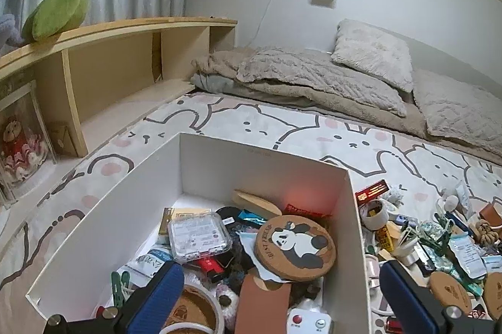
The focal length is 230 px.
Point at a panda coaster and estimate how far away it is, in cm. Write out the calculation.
Location: (293, 246)
Edge pixels: (259, 230), (331, 266)
Size in the image = √((331 − 259)² + (266 − 230)²) = 80 px
Physical size ≈ 9.6 cm
Depth = focal length × physical size / size in the image = 230 × 9.6 / 80 = 27.6 cm
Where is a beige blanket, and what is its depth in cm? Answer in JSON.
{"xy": [217, 59], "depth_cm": 80.8}
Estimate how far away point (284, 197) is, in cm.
36.3
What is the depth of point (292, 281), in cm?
23.9
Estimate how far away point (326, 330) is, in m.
0.184
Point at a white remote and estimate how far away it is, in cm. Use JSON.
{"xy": [308, 328], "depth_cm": 18.7}
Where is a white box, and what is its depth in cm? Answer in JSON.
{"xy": [194, 170], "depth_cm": 35.9}
